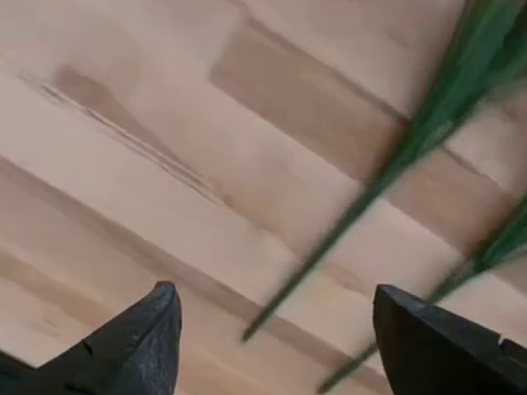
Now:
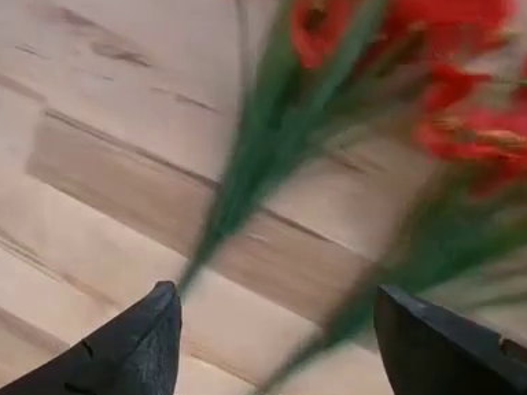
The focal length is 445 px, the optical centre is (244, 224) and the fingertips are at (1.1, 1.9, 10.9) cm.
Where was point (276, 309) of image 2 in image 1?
[431, 239]
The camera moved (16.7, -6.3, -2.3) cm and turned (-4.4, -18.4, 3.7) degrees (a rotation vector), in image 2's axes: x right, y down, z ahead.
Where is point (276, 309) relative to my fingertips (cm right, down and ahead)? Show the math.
In image 1: (431, 239)
Lens distortion: small
Corrected for the turn = (431, 239) rotated by (4.4, 18.4, -3.7) degrees = (633, 184)
Disparity in x = 633 - 276 = 357 px
Pixels from centre = 633 - 244 = 389 px
Depth = (focal length × move right - pixels from centre × move ahead) / disparity = (445 × 16.7 - 389 × (-2.3)) / 357 = (7431.5 - (-894.7)) / 357 = 8326.2 / 357 = 23.3 cm
Right of the camera = (x - centre x) × depth / focal length = (276 - 244) × 23.3 / 445 = 1.7 cm
Down from the camera = (y - centre y) × depth / focal length = (309 - 224) × 23.3 / 445 = 4.5 cm
Offset = (right, down, depth) - fingertips = (1.7, 4.5, 23.3) - (1.1, 1.9, 10.9) = (0.6, 2.6, 12.4) cm
Is that point where the fingertips would close? no
